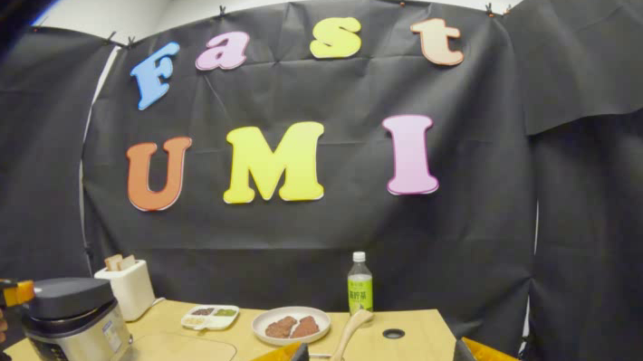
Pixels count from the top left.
Estimate the camera's range to the surface at <571, 75>.
[A] 39.4 cm [B] 16.5 cm [C] 60.9 cm [D] 25.5 cm
-> C
What is the depth value of the surface at <162, 158>?
[A] 48.7 cm [B] 103.6 cm
-> B
Is the camera more than 50 cm away from the surface at <409, 267>?
[A] Yes [B] No
-> A
Please tell me the depth of the surface at <543, 231> as seen from the camera.
[A] 77.2 cm [B] 20.9 cm [C] 32.3 cm [D] 49.9 cm
-> A
What's the z-distance of the surface at <467, 222> from the camera?
[A] 89.8 cm [B] 55.1 cm
-> A
